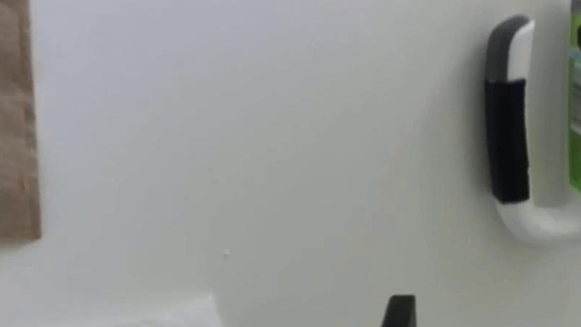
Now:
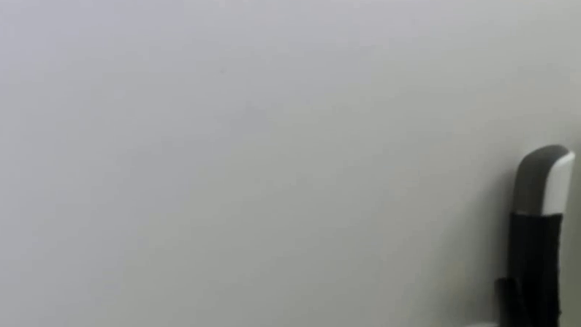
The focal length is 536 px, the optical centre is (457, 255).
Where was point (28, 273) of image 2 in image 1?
[119, 147]
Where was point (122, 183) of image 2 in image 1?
[171, 76]
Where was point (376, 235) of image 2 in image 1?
[372, 105]
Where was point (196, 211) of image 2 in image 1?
[228, 94]
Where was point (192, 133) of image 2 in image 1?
[216, 31]
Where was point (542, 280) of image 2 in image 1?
[514, 136]
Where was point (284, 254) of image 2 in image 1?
[299, 124]
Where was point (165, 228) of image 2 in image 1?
[207, 109]
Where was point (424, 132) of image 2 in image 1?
[404, 13]
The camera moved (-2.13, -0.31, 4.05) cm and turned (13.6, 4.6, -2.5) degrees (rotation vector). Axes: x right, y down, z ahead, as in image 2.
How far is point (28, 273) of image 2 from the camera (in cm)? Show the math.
Match in image 1: (119, 147)
Lens distortion: small
With the camera's turn undone = (119, 147) rotated by (-13.6, -4.6, 2.5) degrees = (67, 257)
Parallax in x = 67 - 28 = 39 px
Pixels from centre = 67 - 457 = -390 px
Depth = (focal length * move right - pixels from centre * move ahead) / parallax = (536 * (-2.13) - (-390) * 4.05) / 39 = (-1141.68 - (-1579.5)) / 39 = 437.82 / 39 = 11.2 cm
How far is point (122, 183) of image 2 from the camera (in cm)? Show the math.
Match in image 1: (171, 76)
Lens distortion: small
With the camera's turn undone = (171, 76) rotated by (-13.6, -4.6, 2.5) degrees = (136, 192)
Parallax in x = 136 - 122 = 14 px
Pixels from centre = 136 - 457 = -321 px
Depth = (focal length * move right - pixels from centre * move ahead) / parallax = (536 * (-2.13) - (-321) * 4.05) / 14 = (-1141.68 - (-1300.05)) / 14 = 158.37 / 14 = 11.3 cm
